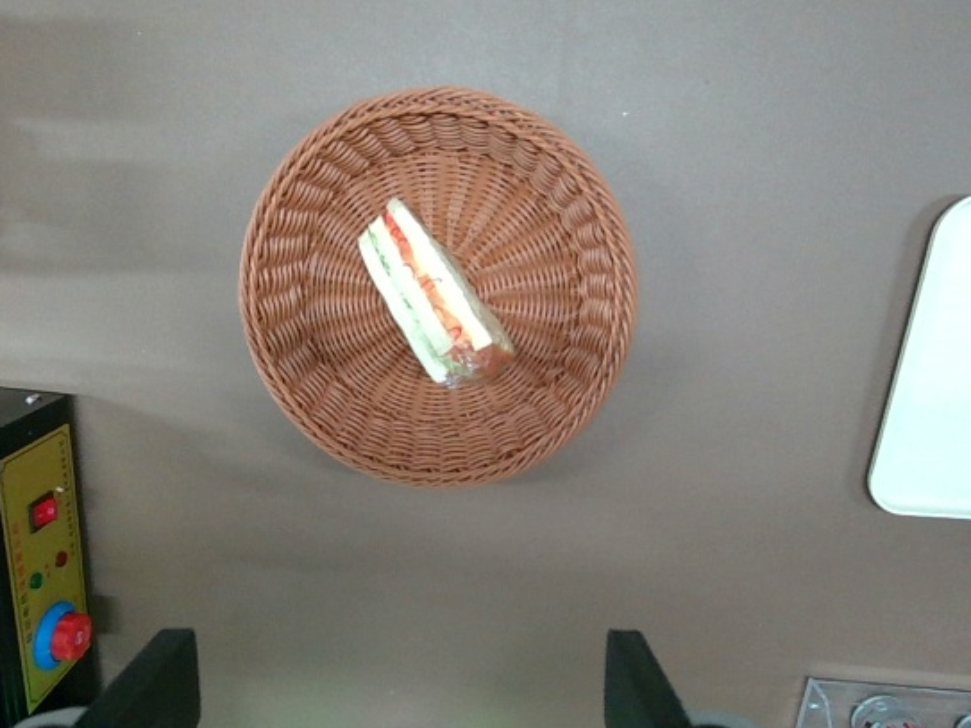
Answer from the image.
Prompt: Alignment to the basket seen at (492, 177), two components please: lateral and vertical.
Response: You point straight at the basket after moving 0.040 m to the right and 0.171 m up.

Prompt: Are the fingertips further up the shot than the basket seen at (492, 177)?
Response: No.

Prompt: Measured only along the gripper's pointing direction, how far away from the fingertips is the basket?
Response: Counting only the direction the gripper points, the basket is ahead of the jaw tips by 0.391 m.

